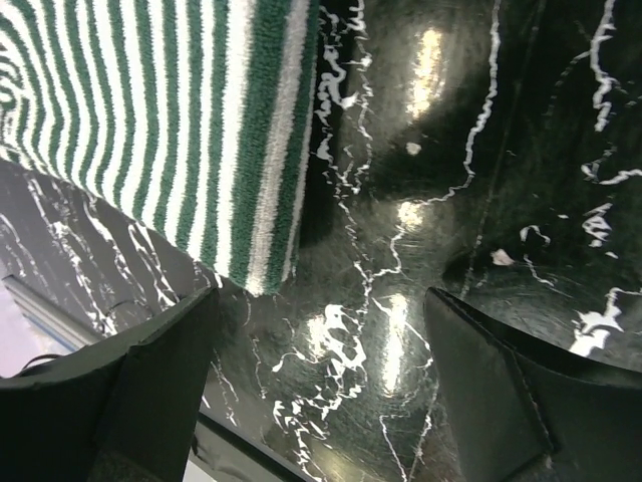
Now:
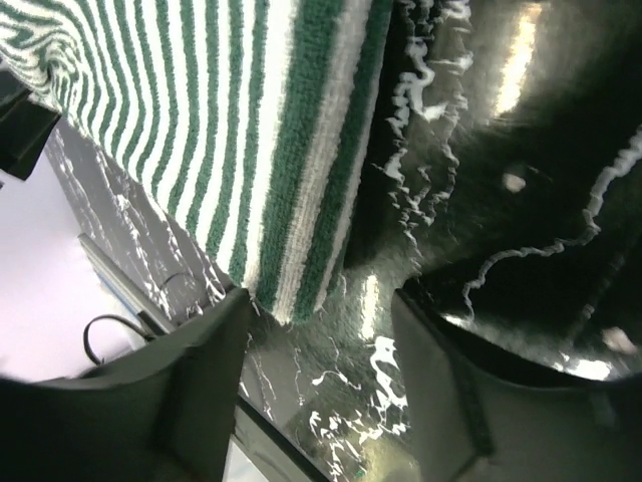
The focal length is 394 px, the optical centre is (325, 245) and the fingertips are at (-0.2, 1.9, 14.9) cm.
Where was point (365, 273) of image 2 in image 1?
[309, 249]
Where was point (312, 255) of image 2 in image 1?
[278, 224]
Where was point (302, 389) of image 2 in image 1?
[263, 380]
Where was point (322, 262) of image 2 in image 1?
[286, 230]
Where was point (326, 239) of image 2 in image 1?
[288, 208]
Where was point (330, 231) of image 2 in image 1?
[291, 200]
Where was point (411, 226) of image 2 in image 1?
[343, 198]
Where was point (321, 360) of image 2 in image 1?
[279, 345]
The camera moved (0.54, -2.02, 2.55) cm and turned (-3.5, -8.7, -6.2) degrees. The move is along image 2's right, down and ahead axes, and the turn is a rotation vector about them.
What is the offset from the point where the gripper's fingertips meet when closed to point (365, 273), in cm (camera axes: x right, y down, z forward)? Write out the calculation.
In image 1: (309, 249)
Lens distortion: small
Corrected for the turn = (309, 249) rotated by (3.5, 8.7, 6.2) degrees = (370, 226)
Parallax in y = 226 - 273 = -47 px
Pixels from centre = 226 - 245 = -19 px
Depth = (focal length * move down - pixels from centre * move ahead) / parallax = (394 * (-2.02) - (-19) * 2.55) / (-47) = (-795.88 - (-48.45)) / (-47) = -747.43 / (-47) = 15.9 cm
Right of the camera = (x - centre x) * depth / focal length = (365 - 325) * 15.9 / 394 = 1.6 cm
Down from the camera = (y - centre y) * depth / focal length = (273 - 245) * 15.9 / 394 = 1.1 cm
From the fingertips = (right, down, depth) - fingertips = (1.6, 1.1, 15.9) - (-0.2, 1.9, 14.9) = (1.8, -0.8, 1.0) cm
Would closing now pinch that exact spot? maybe
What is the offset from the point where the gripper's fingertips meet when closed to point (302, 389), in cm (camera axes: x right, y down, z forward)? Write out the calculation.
In image 1: (263, 380)
Lens distortion: small
Corrected for the turn = (263, 380) rotated by (3.5, 8.7, 6.2) degrees = (311, 348)
Parallax in y = 348 - 389 = -41 px
Pixels from centre = 348 - 245 = 103 px
Depth = (focal length * move down - pixels from centre * move ahead) / parallax = (394 * (-2.02) - 103 * 2.55) / (-41) = (-795.88 - 262.65) / (-41) = -1058.53 / (-41) = 25.8 cm
Right of the camera = (x - centre x) * depth / focal length = (302 - 325) * 25.8 / 394 = -1.5 cm
Down from the camera = (y - centre y) * depth / focal length = (389 - 245) * 25.8 / 394 = 9.4 cm
From the fingertips = (right, down, depth) - fingertips = (-1.5, 9.4, 25.8) - (-0.2, 1.9, 14.9) = (-1.3, 7.5, 10.9) cm
Would closing now pinch that exact spot? no
